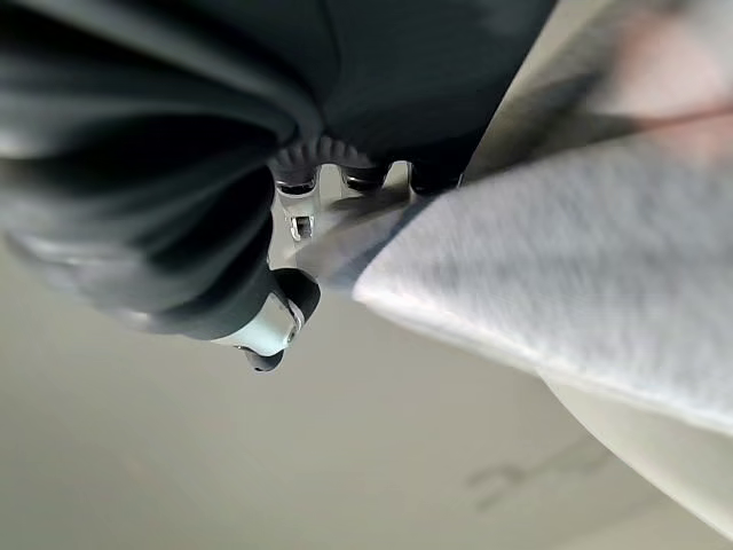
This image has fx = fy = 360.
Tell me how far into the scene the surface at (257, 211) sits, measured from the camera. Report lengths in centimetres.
6.5cm
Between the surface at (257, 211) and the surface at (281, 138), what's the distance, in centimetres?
1.3cm
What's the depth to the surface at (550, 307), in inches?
3.1in
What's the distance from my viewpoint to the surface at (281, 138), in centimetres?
5.9cm
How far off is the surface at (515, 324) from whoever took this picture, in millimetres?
85mm
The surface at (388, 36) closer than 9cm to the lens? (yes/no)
Yes
